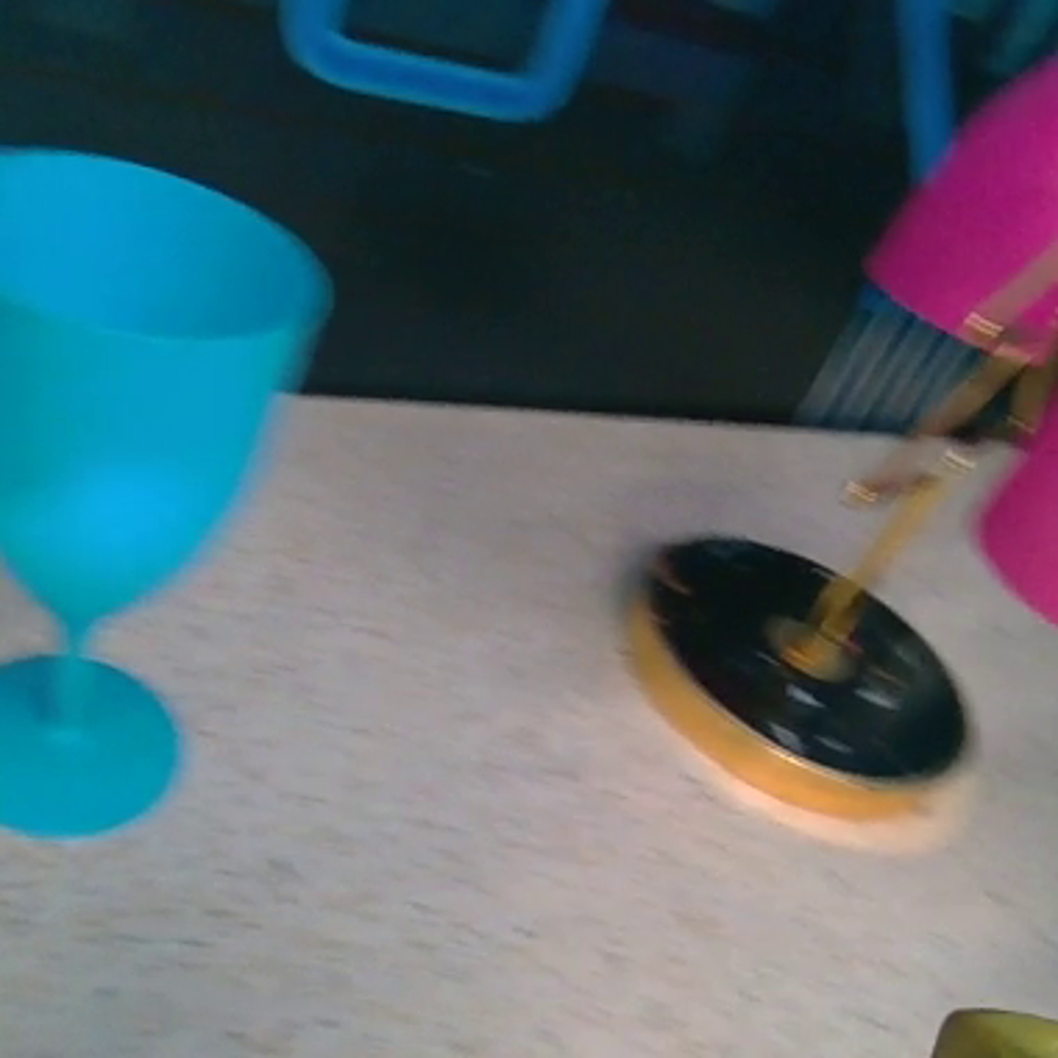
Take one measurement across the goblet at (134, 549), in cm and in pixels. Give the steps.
Physical size ≈ 18.3 cm
Endpoints: (124, 161), (141, 818)
Size in the image = sqrt((141 - 124)^2 + (818 - 161)^2) = 657 px
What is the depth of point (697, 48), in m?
0.49
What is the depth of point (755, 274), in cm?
59.7
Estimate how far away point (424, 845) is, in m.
0.35
